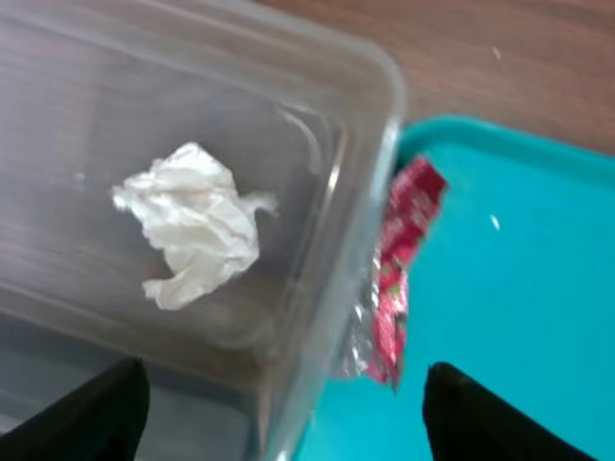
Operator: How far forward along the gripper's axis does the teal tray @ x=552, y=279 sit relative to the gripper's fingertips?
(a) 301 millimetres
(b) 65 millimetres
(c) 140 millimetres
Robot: c
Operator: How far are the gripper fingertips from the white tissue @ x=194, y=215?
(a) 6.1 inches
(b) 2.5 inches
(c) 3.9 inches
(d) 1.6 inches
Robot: a
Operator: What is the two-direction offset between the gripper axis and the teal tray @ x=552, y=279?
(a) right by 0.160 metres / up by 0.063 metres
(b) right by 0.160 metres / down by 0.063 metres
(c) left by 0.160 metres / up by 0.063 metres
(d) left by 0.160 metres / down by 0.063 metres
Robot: b
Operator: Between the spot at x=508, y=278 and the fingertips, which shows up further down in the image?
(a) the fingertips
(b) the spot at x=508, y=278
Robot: a
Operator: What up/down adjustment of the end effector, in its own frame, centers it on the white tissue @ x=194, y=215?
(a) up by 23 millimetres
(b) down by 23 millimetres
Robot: b
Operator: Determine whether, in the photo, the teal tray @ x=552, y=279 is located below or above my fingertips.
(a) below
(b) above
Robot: b
